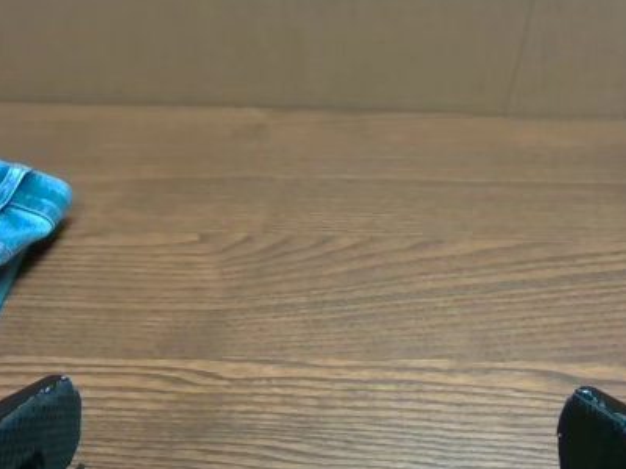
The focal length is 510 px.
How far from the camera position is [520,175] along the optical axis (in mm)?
477

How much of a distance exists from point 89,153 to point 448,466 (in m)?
0.424

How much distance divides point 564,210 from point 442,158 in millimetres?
126

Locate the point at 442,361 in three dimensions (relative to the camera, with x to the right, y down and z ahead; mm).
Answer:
(75, 74, 294)

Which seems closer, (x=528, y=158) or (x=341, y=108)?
(x=528, y=158)

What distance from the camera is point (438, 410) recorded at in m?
0.267

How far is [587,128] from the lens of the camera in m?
0.569

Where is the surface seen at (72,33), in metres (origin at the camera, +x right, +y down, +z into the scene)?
(-0.264, -0.222, 0.558)

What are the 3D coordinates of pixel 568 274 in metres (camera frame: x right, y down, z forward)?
(0.183, 0.028, 0.359)

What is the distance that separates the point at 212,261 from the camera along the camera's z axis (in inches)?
14.33

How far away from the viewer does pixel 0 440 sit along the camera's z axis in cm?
7.4

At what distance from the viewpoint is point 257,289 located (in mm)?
341

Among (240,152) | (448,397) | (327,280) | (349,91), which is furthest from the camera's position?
(349,91)

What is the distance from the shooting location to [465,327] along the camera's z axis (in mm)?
316

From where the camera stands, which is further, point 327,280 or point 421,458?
point 327,280

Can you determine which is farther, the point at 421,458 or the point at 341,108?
the point at 341,108

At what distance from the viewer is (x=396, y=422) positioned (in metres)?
0.261

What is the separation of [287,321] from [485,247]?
167 mm

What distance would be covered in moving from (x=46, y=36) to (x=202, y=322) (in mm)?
434

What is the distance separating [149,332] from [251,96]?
0.362 metres

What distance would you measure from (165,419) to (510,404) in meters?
0.181

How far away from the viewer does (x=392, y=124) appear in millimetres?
568

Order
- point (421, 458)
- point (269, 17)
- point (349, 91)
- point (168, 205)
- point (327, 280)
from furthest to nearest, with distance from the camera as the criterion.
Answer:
point (349, 91) → point (269, 17) → point (168, 205) → point (327, 280) → point (421, 458)
